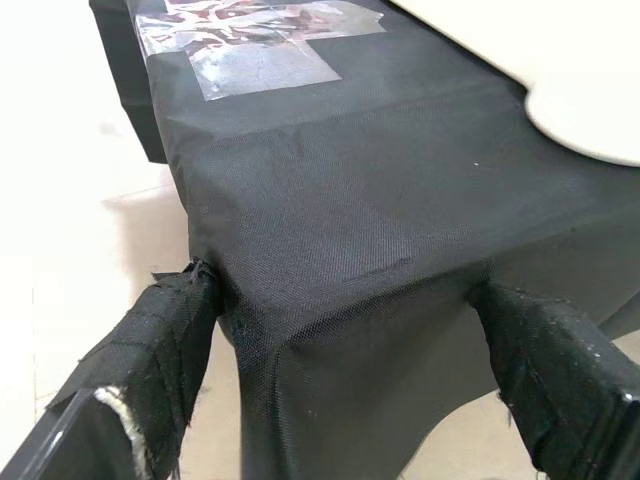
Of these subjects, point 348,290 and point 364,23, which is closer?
point 348,290

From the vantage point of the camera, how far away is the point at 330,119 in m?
0.137

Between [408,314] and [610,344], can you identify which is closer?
[610,344]

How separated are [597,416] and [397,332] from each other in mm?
45

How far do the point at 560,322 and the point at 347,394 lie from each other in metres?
0.054

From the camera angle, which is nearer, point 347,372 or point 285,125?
point 347,372

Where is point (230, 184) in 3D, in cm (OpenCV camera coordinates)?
(-2.6, -1.6, 11.4)

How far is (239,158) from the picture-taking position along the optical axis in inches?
4.81

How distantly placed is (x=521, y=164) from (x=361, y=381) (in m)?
0.081

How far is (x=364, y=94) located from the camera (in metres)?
0.152

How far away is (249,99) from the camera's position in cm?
14.7

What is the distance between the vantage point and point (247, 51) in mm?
179

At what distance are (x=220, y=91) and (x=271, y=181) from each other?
5.9cm

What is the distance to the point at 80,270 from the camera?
0.883 meters

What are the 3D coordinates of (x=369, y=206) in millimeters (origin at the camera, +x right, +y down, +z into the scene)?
(12, -9, 109)

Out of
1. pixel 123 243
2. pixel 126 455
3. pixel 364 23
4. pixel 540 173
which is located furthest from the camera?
pixel 123 243

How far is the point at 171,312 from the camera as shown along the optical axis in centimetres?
7.7

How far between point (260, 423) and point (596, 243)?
0.342ft

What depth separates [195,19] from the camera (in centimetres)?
20.7

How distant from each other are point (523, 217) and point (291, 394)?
2.95 inches

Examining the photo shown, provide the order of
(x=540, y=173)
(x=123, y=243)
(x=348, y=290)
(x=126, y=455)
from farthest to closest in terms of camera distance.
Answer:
(x=123, y=243) > (x=540, y=173) > (x=348, y=290) > (x=126, y=455)

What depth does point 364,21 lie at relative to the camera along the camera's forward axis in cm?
20.5

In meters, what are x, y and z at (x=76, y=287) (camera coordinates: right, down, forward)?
(-0.522, 0.096, 0.858)
